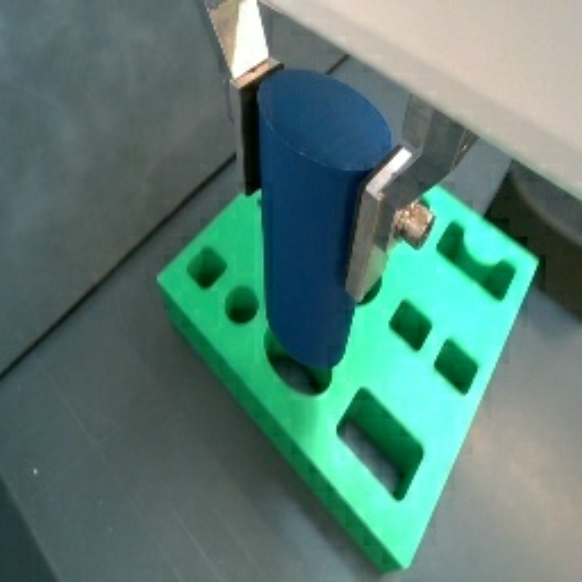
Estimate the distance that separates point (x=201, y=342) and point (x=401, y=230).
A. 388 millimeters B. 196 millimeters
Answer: B.
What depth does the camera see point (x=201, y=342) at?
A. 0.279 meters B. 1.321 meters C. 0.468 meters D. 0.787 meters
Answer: A.
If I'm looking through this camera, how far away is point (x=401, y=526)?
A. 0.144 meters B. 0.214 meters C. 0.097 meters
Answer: B.
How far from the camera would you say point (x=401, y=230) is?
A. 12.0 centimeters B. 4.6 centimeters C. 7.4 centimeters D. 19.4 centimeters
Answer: A.
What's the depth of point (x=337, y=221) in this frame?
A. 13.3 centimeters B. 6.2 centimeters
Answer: A.
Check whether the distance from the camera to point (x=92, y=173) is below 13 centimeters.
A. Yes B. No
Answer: B.
